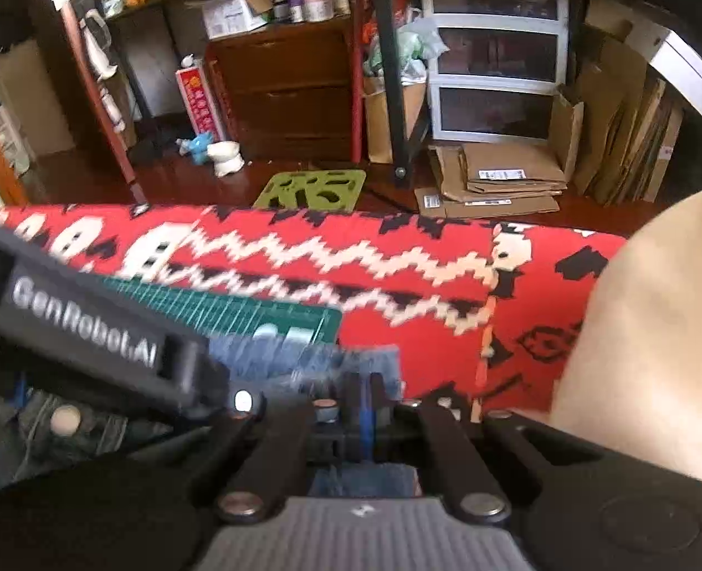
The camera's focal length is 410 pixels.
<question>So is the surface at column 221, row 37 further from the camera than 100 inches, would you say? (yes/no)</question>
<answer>No.</answer>
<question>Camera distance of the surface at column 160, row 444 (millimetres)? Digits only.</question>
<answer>74</answer>
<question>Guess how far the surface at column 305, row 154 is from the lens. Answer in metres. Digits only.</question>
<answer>1.388</answer>
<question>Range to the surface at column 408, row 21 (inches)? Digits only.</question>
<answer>42.1</answer>
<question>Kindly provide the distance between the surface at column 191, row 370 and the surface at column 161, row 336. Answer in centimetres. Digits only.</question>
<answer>1.0</answer>
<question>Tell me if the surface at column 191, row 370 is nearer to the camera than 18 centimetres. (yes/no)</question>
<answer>Yes.</answer>
